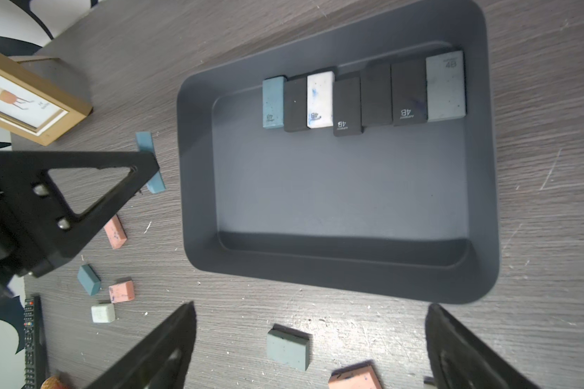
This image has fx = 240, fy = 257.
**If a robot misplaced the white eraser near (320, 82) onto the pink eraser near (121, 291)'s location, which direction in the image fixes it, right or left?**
right

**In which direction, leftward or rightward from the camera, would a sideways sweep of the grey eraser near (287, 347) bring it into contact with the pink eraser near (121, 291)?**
leftward

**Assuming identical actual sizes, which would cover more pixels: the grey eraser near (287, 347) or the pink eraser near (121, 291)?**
the grey eraser

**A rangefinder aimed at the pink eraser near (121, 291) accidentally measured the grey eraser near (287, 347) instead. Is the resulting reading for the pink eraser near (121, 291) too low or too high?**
too low

